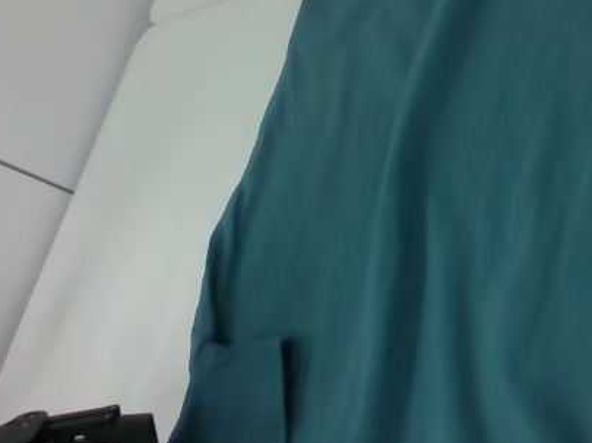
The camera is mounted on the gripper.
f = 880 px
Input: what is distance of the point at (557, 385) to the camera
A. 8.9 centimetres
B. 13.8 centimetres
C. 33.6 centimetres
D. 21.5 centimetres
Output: C.
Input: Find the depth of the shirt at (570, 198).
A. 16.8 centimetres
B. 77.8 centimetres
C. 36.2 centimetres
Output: C.
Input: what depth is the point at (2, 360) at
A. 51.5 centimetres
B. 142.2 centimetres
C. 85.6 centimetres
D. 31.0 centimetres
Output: C.
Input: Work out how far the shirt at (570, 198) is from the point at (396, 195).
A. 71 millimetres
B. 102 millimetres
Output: B.
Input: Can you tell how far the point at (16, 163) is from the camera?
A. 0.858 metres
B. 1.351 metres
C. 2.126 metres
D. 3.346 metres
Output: A.
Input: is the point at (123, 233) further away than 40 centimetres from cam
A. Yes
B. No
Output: A.
